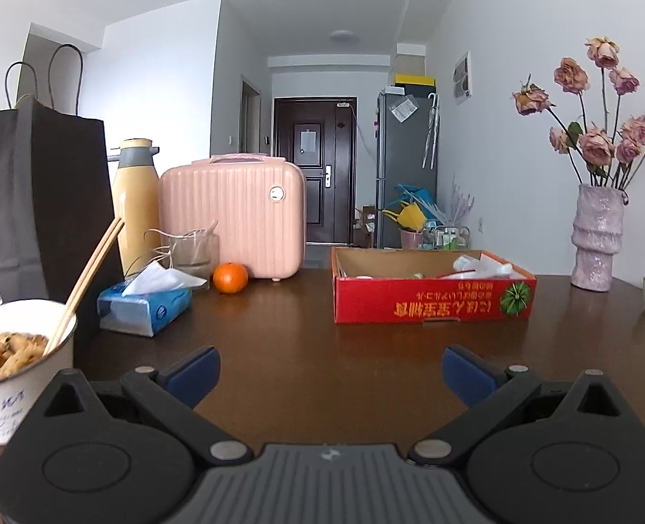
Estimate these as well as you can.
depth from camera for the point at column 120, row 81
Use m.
2.627 metres
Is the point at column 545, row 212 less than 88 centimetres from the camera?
nope
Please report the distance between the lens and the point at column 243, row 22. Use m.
3.076 metres
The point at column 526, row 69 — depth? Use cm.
124.1 centimetres
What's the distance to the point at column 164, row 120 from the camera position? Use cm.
269.8 centimetres
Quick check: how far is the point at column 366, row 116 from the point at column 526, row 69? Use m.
3.594 metres
